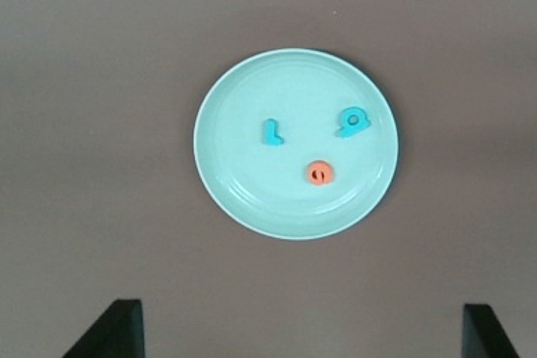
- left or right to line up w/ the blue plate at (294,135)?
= left
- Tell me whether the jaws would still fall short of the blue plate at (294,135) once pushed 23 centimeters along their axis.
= Yes
